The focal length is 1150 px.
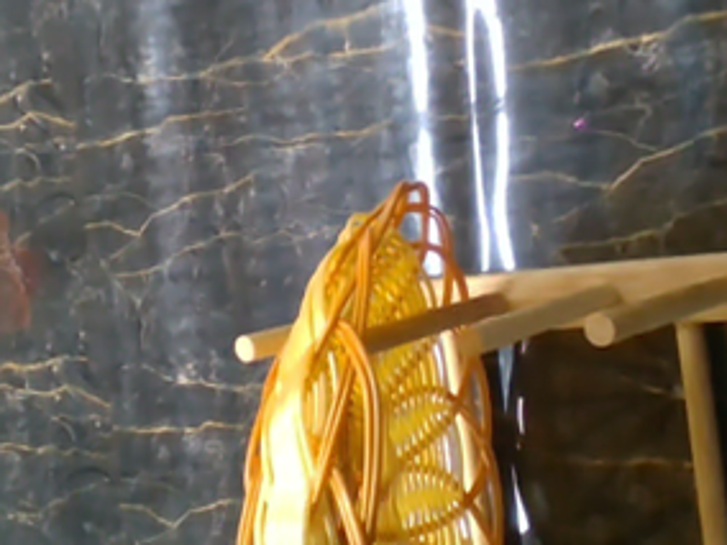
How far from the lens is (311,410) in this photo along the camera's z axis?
238 mm

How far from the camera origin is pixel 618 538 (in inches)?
16.58

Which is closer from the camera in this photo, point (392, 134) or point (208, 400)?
point (392, 134)

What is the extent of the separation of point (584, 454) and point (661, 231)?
0.09 metres

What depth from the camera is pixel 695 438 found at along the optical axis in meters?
0.39

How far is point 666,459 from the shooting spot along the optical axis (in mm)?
405

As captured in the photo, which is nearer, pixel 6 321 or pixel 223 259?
pixel 223 259

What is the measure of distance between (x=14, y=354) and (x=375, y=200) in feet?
0.90

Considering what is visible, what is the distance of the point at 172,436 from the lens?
56.9cm

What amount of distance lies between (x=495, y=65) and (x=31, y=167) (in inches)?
11.51

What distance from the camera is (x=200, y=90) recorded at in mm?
526

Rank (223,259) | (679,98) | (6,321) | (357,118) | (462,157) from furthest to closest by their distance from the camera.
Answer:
(6,321) → (223,259) → (357,118) → (462,157) → (679,98)

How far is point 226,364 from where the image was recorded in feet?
1.77

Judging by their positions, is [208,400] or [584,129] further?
[208,400]

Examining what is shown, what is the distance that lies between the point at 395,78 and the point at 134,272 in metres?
0.19

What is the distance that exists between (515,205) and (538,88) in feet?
0.14

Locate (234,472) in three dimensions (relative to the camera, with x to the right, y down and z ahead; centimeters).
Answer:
(-6.1, 9.4, 54.4)

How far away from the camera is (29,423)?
64.3cm

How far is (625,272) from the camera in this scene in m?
0.39

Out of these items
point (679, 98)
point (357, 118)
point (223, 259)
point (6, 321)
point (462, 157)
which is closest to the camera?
point (679, 98)

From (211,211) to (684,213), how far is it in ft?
0.75

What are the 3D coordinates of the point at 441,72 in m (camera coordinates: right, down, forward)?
(0.030, -0.077, 0.443)

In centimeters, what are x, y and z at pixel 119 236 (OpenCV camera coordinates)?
(-12.2, -1.8, 57.5)
